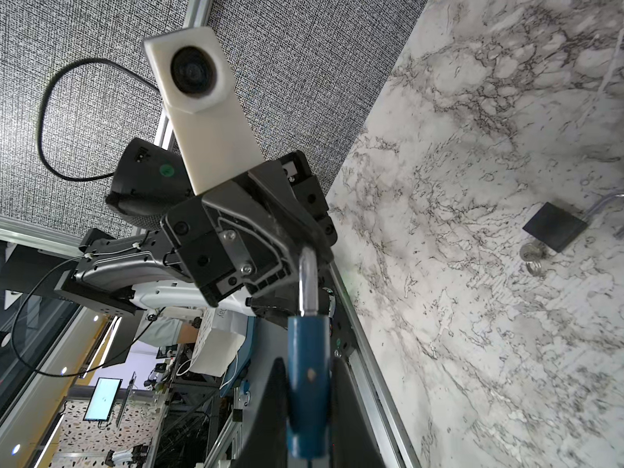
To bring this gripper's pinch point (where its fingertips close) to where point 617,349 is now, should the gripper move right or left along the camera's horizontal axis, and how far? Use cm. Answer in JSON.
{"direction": "right", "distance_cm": 20.3}

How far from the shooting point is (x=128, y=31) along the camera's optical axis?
19.27 inches

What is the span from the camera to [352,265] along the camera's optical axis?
0.472m

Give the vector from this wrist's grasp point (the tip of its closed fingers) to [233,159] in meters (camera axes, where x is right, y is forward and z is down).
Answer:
(-0.048, 0.063, -0.090)

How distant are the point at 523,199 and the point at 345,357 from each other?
0.306 meters

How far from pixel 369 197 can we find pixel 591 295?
33.3 cm

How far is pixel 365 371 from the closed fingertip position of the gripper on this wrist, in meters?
0.315

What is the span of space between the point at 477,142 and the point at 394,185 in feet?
0.455

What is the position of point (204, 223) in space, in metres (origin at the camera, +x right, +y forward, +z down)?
(-0.061, 0.150, -0.006)

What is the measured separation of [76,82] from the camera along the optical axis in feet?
1.680

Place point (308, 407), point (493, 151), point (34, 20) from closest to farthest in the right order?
point (308, 407) → point (493, 151) → point (34, 20)

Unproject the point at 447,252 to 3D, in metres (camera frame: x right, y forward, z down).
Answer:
(0.160, 0.307, 0.019)

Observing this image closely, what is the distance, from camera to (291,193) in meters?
0.129

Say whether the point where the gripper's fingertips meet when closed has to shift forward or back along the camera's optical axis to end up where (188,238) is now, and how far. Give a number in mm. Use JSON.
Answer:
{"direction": "forward", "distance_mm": 52}

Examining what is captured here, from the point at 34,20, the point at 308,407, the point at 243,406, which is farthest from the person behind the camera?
the point at 243,406

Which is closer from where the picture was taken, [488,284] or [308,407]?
[308,407]

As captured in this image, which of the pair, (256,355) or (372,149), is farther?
(256,355)

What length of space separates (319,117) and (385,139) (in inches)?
8.37

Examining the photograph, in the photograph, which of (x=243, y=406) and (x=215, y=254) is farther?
(x=243, y=406)

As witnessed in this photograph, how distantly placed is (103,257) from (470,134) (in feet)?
1.690

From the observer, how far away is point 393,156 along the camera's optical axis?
0.457 metres

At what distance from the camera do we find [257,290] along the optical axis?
0.509 feet

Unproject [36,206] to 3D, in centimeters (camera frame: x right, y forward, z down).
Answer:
(-63.6, 60.7, -5.9)

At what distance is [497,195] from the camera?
0.273 m

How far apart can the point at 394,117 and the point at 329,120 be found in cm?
20.0

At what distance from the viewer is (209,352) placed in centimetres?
84.0

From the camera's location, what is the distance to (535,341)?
0.213 m
